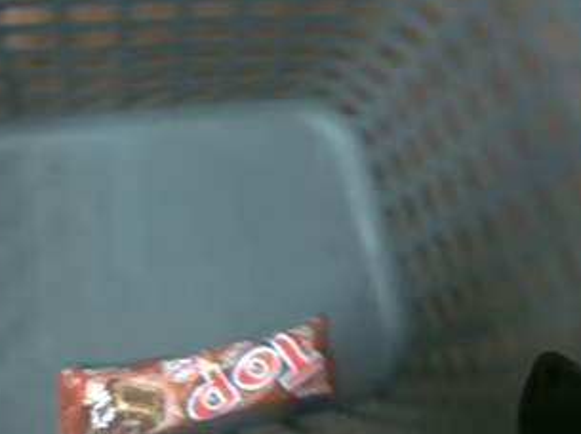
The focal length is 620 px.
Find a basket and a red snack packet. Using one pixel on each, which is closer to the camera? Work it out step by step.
Basket: at (111, 94), depth: about 42.4 cm
Red snack packet: at (126, 404), depth: about 38.1 cm
Compare the depths: 38.1 < 42.4
Closer: red snack packet
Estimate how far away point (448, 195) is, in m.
0.383
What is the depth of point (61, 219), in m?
0.423
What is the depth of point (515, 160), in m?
0.328
